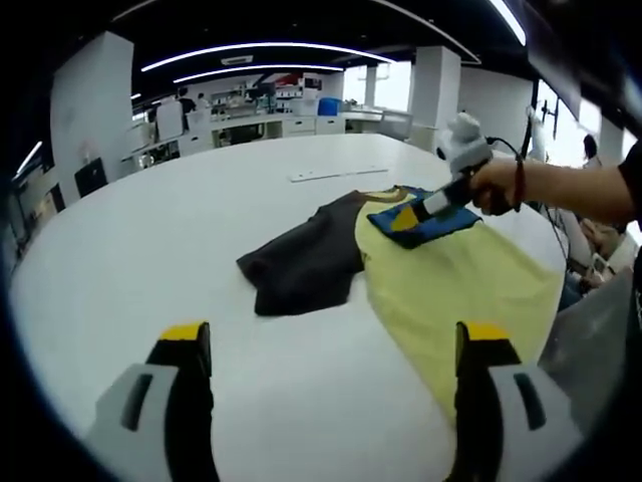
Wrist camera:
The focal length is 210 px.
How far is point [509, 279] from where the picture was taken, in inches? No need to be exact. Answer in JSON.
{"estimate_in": 10}

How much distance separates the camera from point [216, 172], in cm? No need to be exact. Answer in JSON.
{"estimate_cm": 57}

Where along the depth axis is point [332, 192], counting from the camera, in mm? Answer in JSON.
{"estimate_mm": 453}

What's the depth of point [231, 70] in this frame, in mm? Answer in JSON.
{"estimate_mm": 4022}

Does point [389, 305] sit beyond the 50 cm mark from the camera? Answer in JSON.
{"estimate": false}

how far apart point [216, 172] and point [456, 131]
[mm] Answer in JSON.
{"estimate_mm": 631}

